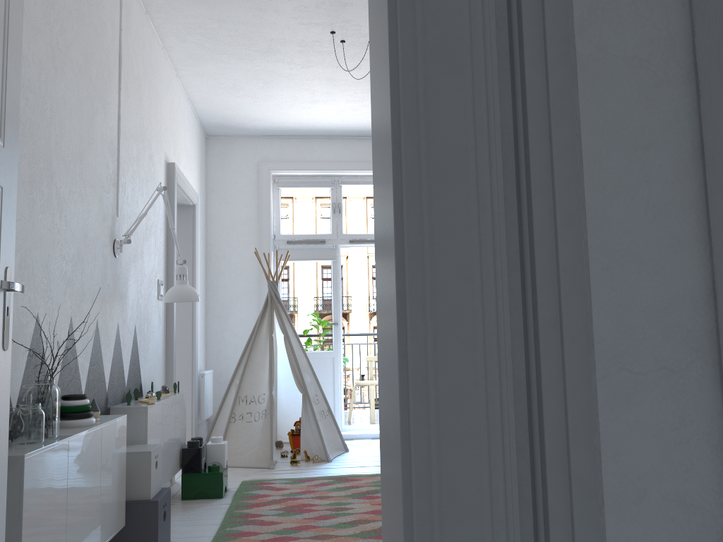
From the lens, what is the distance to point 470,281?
0.66 m

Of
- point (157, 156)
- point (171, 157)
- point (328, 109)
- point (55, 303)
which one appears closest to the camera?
point (55, 303)

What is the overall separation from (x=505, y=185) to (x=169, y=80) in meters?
4.18

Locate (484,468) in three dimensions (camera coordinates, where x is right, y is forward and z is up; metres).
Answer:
(0.13, 0.64, -0.20)

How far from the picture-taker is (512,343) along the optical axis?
0.71 m

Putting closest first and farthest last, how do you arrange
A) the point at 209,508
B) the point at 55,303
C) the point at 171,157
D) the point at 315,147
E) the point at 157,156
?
the point at 55,303
the point at 209,508
the point at 157,156
the point at 171,157
the point at 315,147

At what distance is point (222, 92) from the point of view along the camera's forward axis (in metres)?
5.03

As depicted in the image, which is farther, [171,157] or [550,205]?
[171,157]

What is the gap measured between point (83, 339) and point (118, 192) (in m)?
0.87

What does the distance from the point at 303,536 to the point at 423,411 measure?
254 cm

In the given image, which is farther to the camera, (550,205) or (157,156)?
(157,156)

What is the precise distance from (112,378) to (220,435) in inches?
83.8

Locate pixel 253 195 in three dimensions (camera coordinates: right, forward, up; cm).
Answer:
(-104, 602, 78)

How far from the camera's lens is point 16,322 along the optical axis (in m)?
2.03

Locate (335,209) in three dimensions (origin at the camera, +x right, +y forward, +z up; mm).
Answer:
(-260, 6154, 658)

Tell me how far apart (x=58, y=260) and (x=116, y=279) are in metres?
0.74

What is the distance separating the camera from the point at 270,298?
17.2 feet

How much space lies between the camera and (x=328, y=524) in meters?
3.10

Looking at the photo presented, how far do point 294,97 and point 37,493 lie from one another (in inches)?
158

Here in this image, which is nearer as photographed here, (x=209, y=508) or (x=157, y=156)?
(x=209, y=508)

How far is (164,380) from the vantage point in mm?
4125

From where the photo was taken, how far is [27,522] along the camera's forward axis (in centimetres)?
170

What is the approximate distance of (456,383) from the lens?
0.65 metres
